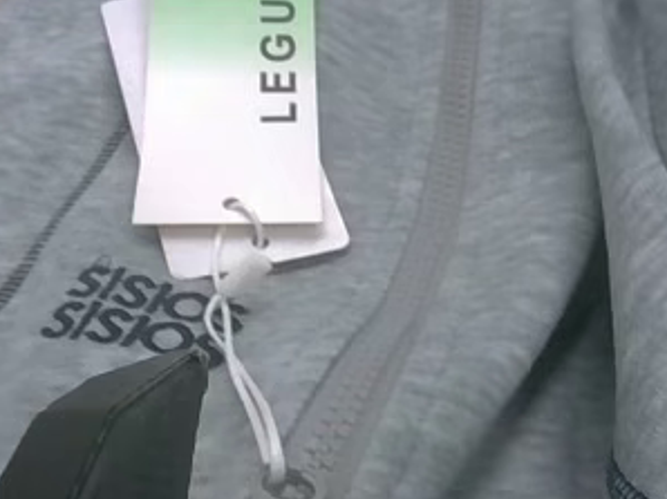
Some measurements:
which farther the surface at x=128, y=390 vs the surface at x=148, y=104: the surface at x=148, y=104
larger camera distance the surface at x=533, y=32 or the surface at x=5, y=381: the surface at x=533, y=32
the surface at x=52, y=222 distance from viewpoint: 18.4 centimetres
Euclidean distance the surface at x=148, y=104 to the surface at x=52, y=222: 3.1 centimetres
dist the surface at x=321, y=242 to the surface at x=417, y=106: 4.1 centimetres
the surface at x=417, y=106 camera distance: 19.5 centimetres
